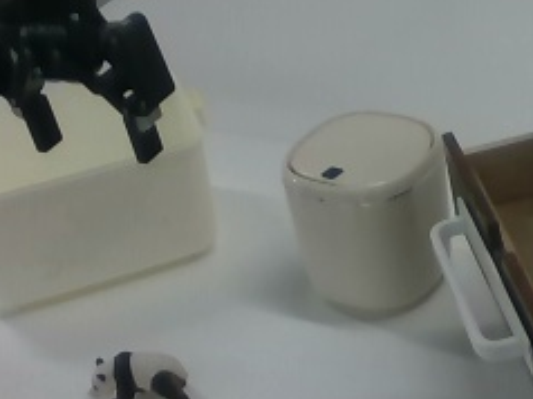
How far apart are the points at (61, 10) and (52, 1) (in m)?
0.008
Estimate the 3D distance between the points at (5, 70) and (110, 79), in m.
0.111
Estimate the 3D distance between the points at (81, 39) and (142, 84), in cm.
4.9
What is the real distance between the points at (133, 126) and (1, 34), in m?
0.109
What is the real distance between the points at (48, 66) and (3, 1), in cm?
6.7
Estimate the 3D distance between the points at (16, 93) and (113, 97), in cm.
8.7
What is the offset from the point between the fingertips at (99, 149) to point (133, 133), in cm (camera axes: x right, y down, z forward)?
3.2, -0.8, -4.4
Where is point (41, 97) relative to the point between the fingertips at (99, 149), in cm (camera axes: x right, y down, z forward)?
-4.3, -3.7, 0.6
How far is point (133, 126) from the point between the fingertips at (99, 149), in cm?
5.8
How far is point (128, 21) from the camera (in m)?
0.870
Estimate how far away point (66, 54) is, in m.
0.885
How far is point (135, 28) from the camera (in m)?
0.872
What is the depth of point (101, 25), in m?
0.878
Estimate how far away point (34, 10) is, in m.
0.855
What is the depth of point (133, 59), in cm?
86.9
